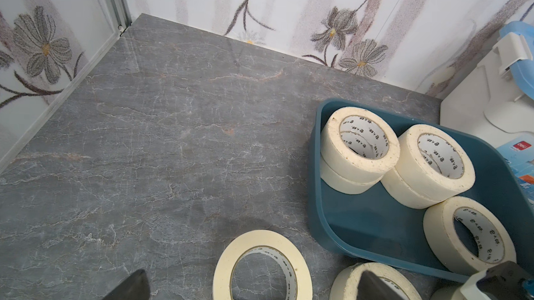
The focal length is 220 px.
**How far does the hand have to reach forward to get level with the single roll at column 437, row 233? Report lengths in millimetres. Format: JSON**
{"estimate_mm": 187}

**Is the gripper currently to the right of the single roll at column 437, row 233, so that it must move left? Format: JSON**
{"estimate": false}

